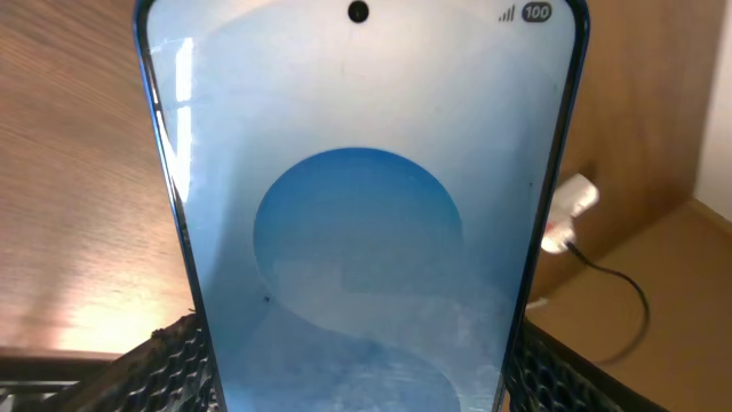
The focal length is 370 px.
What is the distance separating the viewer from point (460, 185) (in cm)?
7.3

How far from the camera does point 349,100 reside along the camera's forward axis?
0.222ft

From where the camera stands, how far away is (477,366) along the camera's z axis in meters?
0.091

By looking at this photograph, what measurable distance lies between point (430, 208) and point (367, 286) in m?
0.023

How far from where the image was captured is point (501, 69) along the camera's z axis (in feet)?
0.211

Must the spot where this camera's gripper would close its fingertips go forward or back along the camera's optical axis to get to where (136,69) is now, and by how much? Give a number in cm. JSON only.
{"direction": "forward", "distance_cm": 12.8}

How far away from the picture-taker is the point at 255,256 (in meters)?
0.081

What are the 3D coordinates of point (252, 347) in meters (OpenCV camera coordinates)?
(-0.028, 0.034, 0.090)

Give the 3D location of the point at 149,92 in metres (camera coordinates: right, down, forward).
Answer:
(-0.040, -0.021, 0.068)

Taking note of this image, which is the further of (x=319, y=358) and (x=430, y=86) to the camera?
(x=319, y=358)

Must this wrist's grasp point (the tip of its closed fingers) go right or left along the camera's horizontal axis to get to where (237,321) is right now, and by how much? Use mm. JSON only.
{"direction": "left", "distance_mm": 30}

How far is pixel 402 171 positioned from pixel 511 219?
0.081ft

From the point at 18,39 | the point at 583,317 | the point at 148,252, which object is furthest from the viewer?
the point at 583,317

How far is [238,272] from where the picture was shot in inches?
3.24

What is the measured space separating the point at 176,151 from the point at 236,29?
0.086ft

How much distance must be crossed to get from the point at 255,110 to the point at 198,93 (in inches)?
0.42

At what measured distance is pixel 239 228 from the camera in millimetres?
78

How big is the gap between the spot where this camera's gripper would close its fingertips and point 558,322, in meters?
0.864

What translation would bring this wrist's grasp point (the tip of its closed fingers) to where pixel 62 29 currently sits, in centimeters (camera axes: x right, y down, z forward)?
(-16.2, -12.9, 10.2)

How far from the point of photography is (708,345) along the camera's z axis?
0.658 metres

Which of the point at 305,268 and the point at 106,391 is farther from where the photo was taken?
the point at 305,268

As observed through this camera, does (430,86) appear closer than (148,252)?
Yes

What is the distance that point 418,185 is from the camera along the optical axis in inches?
2.89

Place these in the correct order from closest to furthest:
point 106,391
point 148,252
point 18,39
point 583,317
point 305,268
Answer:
point 106,391, point 305,268, point 18,39, point 148,252, point 583,317

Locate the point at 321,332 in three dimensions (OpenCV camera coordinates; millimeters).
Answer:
(-11, 30, 88)

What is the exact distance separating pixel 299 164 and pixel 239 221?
0.72 inches

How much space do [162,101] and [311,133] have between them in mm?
28
